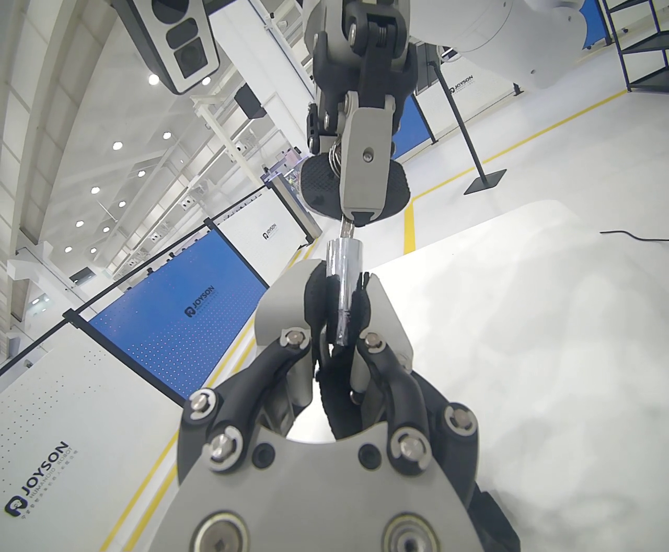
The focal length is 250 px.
If I'm looking through this camera, how far away is pixel [127, 255]? A rough figure will do. Write numbers in words.
Answer:
six hundred twenty-one centimetres
Depth-wise, pixel [503, 159] or pixel [320, 299]: which comes first?
Answer:
pixel [320, 299]
how far away is pixel [472, 66] from the camera in this shot
A rough figure will do. Write numbers in words.
Answer:
three hundred sixty-eight centimetres
Depth estimate for pixel [493, 422], please. A rough figure will do. Write numbers in words.
Answer:
twenty-seven centimetres
Which is at a greater distance from the camera, pixel [169, 307] or pixel [421, 136]?
Answer:
pixel [421, 136]
Checking: how far is pixel [320, 299] from pixel [503, 159]? A rough figure will do. Write numbers in words.
Answer:
three hundred centimetres
Please estimate how far pixel [472, 66] lies from pixel [421, 136]. A rough figure will do. Write numbers in words.
Answer:
one hundred twenty-two centimetres
